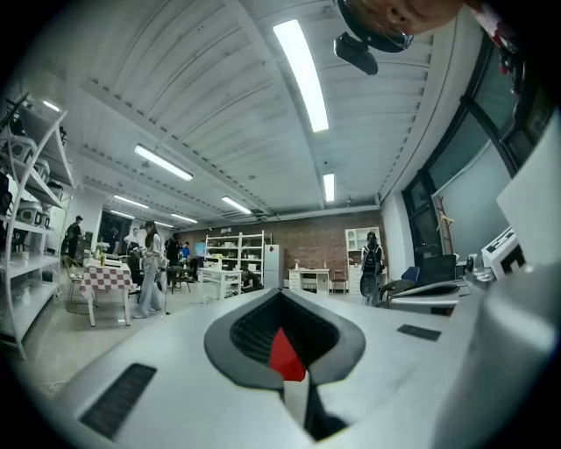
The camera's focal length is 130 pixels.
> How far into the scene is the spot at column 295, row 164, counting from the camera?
2.60 meters
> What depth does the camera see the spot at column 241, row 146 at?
2.09 meters
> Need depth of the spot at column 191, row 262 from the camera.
4.60 meters
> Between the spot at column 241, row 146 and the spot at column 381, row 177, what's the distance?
3.37 meters
